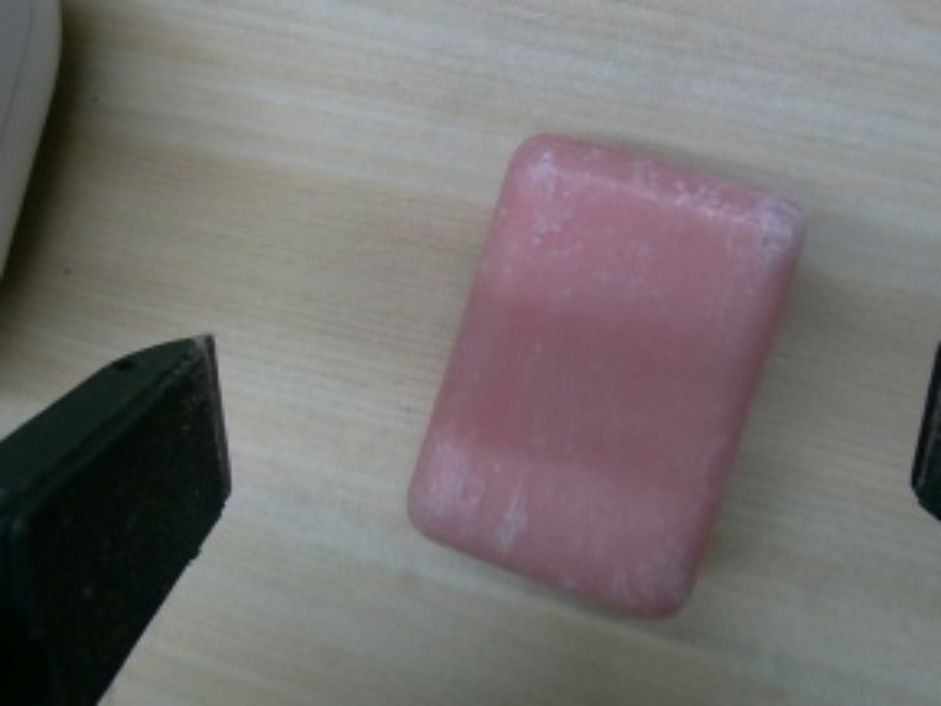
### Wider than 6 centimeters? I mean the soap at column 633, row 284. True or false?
False

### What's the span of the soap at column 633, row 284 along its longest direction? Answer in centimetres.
Roughly 7.4 centimeters at its longest.

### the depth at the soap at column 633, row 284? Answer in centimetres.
It's roughly 11.8 centimeters from the lens.

